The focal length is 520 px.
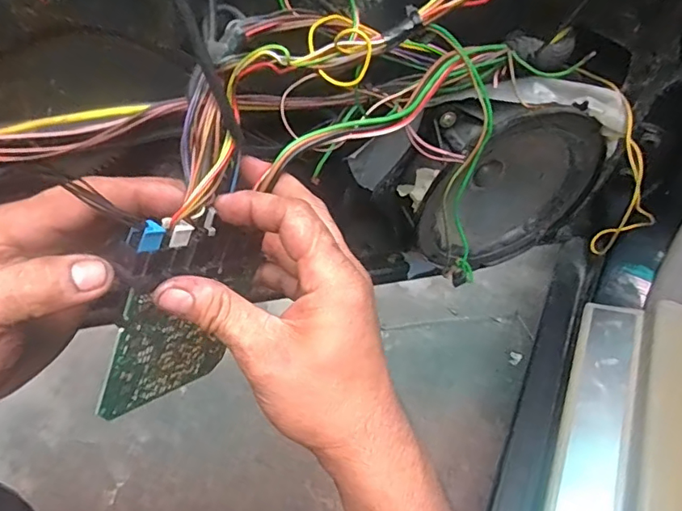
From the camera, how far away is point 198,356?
1.014ft

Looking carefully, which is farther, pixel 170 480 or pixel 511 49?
pixel 170 480

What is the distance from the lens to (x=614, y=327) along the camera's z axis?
19.62 inches

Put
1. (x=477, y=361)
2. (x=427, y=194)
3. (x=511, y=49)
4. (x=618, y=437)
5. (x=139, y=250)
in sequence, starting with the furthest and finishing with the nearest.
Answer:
(x=477, y=361) → (x=618, y=437) → (x=427, y=194) → (x=511, y=49) → (x=139, y=250)

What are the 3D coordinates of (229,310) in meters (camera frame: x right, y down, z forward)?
(-0.052, 0.026, 0.244)

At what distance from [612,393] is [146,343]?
395 mm

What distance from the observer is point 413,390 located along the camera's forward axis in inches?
32.79

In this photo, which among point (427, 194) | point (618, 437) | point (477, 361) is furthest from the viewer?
point (477, 361)

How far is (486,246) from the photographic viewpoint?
0.469 meters

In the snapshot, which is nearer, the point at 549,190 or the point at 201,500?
the point at 549,190

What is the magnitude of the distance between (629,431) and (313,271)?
1.101 feet

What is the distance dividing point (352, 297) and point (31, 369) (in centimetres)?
17.9

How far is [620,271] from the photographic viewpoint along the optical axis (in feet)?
1.774

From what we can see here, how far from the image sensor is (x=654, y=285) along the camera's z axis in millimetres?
503

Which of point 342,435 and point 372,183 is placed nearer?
point 342,435

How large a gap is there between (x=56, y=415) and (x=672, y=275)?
79.6cm

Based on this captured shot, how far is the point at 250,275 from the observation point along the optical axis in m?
0.317

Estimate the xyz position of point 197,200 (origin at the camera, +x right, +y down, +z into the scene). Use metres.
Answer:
(-0.069, -0.026, 0.250)

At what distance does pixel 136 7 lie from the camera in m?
0.268

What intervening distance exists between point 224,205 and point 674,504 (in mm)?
377

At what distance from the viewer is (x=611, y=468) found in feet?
1.356

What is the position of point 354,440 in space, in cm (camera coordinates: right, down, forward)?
(0.6, 8.4, 23.6)
